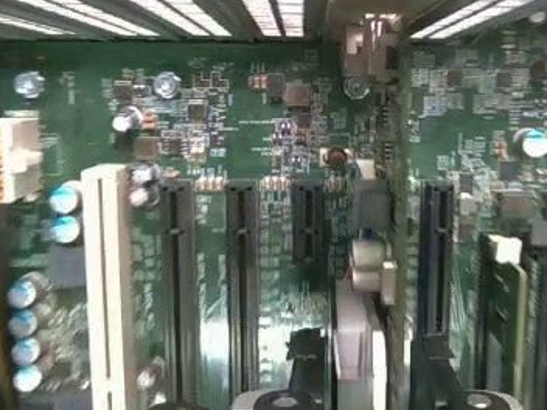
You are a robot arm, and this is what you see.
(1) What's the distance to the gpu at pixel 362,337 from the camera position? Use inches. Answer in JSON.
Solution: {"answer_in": 5.2}
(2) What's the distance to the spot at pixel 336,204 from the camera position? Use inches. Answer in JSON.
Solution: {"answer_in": 7.6}
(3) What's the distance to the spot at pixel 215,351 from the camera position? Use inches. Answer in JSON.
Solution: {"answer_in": 8.0}
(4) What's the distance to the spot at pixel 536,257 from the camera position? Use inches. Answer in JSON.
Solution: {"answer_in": 7.2}
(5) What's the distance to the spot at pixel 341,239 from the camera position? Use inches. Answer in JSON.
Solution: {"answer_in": 7.7}
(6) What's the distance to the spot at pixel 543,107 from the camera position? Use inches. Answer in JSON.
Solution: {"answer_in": 7.3}
